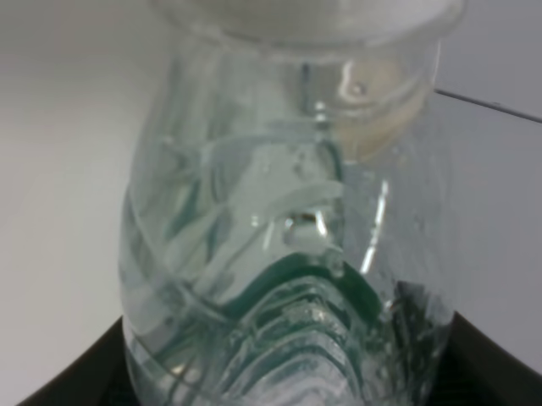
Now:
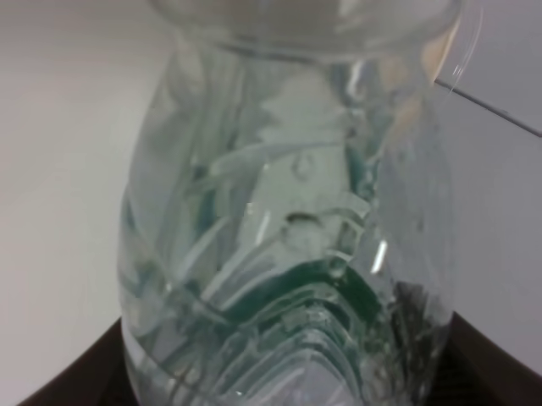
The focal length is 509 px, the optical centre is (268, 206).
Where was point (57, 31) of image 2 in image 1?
[35, 120]
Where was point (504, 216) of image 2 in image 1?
[511, 201]
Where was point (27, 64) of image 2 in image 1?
[14, 155]
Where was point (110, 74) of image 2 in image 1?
[95, 145]
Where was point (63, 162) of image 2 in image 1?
[68, 236]
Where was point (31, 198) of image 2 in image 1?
[45, 275]
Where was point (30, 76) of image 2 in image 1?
[19, 165]
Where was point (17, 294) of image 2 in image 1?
[51, 368]
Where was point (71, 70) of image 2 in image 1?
[57, 151]
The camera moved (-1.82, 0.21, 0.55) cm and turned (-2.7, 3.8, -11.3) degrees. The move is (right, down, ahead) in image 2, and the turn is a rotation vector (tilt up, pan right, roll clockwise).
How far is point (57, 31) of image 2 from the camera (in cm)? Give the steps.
In image 1: (35, 120)
Lens distortion: small
Corrected for the turn = (35, 120) rotated by (2.7, -3.8, 11.3) degrees = (15, 42)
Disparity in x = 15 - 57 = -42 px
Pixels from centre = 15 - 268 = -253 px
Depth = (focal length * move right - pixels from centre * move ahead) / disparity = (509 * (-1.82) - (-253) * 0.55) / (-42) = (-926.38 - (-139.15)) / (-42) = -787.23 / (-42) = 18.7 cm
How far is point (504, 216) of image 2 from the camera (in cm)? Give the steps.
In image 1: (511, 201)
Lens distortion: small
Corrected for the turn = (511, 201) rotated by (2.7, -3.8, 11.3) degrees = (470, 221)
Disparity in x = 470 - 504 = -34 px
Pixels from centre = 470 - 268 = 202 px
Depth = (focal length * move right - pixels from centre * move ahead) / disparity = (509 * (-1.82) - 202 * 0.55) / (-34) = (-926.38 - 111.1) / (-34) = -1037.48 / (-34) = 30.5 cm
